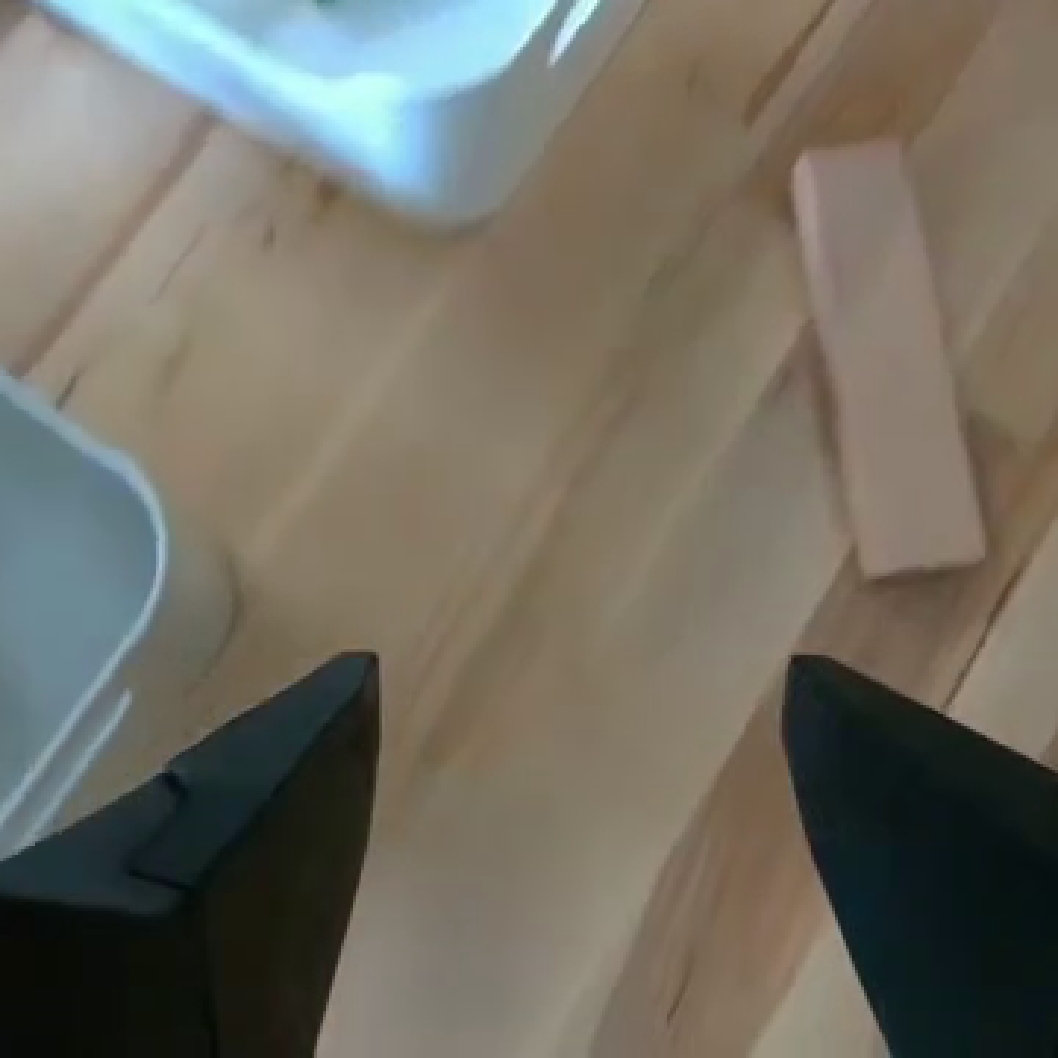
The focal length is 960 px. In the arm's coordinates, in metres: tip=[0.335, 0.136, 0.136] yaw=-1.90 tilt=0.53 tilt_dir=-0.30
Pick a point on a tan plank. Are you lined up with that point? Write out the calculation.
Tan plank: at (894, 412)
Spot straight below the gripper: (560, 711)
Offset right in the picture ≈ 0.090 m
Offset up in the picture ≈ 0.078 m
Picture right, in the arm's axes = (cos(yaw), sin(yaw)) = (cos(-1.90), sin(-1.90)) = (-0.323, -0.946)
Picture up, in the arm's axes = (-sin(yaw), cos(yaw)) = (0.946, -0.323)
Move = offset right * picture right + offset up * picture up = 0.090 * (-0.323, -0.946) + 0.078 * (0.946, -0.323) = (0.045, -0.110) m
Goal = tip + move = (0.335, 0.136) + (0.045, -0.110) = (0.380, 0.026) m
Distance to move = sqrt(0.045^2 + (-0.110)^2) = 0.119 m
Lined up (within 0.02 m)? 0.119 >= 0.02, so no
